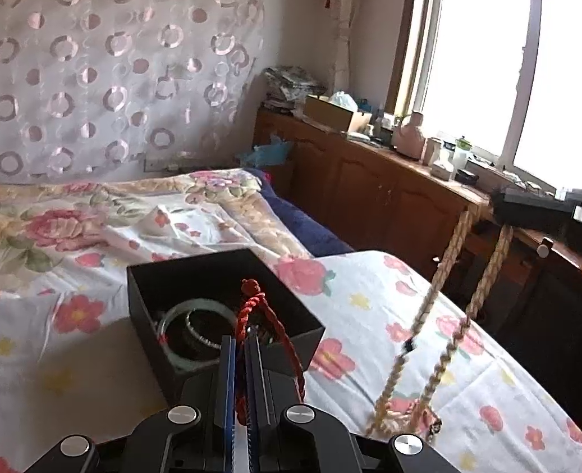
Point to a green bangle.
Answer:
(192,327)

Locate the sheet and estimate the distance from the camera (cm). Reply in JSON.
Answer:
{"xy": [436, 322], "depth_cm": 41.4}

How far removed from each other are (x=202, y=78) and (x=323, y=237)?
4.433 ft

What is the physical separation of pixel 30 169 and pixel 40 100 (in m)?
0.401

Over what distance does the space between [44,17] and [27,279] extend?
4.902 ft

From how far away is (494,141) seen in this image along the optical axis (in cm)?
159.2

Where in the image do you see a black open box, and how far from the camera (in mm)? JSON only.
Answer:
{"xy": [223, 322], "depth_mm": 294}

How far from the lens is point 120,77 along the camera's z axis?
1611 mm

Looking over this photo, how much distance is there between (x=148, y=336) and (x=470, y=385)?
13.12 inches

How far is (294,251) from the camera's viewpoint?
1056 mm

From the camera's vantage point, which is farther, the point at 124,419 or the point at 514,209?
the point at 124,419

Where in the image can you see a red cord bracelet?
[267, 327]

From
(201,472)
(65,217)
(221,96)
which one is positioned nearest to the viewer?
(201,472)

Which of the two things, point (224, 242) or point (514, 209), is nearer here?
point (514, 209)

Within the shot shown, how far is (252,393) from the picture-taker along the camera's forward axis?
8.9cm

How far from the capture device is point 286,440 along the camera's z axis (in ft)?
0.231

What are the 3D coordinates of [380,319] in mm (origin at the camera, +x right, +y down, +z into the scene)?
(108, 96, 392)

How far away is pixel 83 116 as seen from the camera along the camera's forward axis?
5.190ft

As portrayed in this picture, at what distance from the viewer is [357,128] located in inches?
71.95

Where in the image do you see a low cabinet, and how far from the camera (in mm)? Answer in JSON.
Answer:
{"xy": [381, 192], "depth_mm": 1605}

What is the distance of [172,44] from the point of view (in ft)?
5.521

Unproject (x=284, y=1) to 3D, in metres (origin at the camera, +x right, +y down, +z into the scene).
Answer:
(0.017, -1.585, 1.949)
